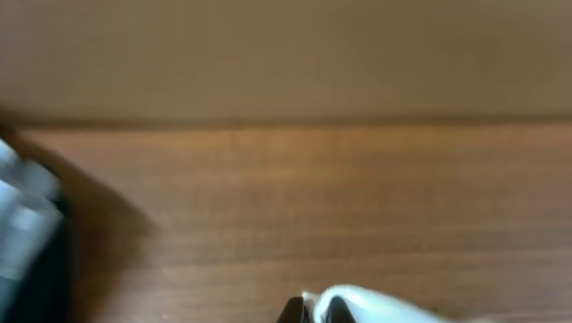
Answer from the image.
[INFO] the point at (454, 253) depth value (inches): 9.6
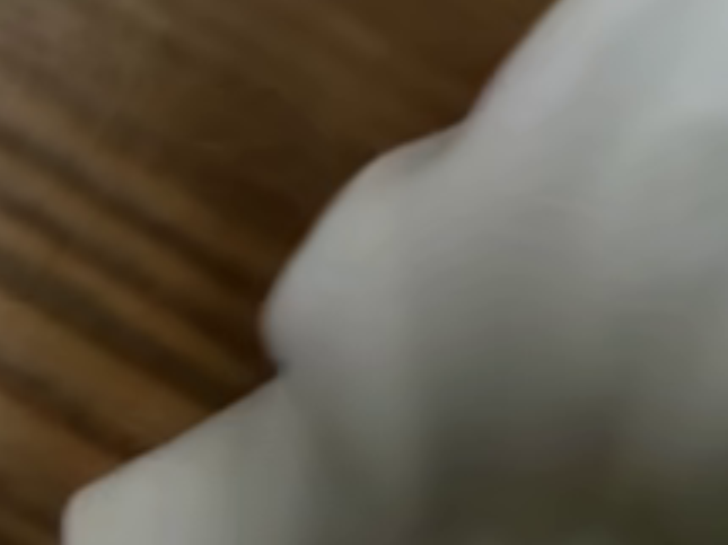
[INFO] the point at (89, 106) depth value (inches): 3.6
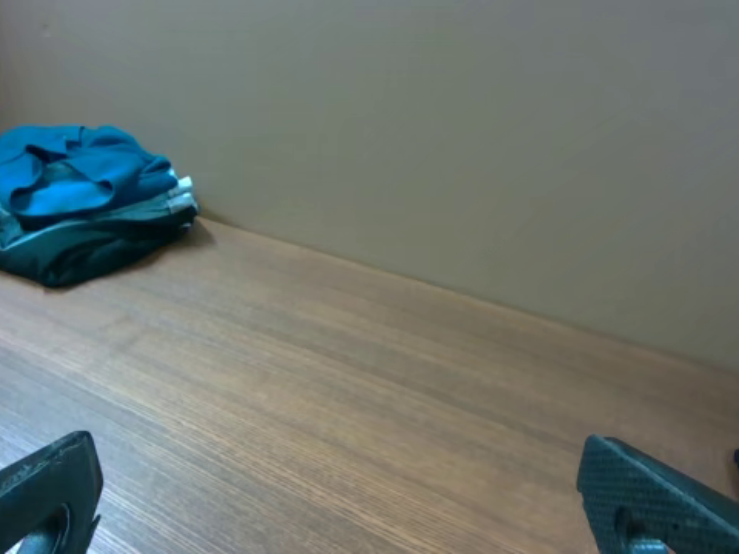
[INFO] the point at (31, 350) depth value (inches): 16.4
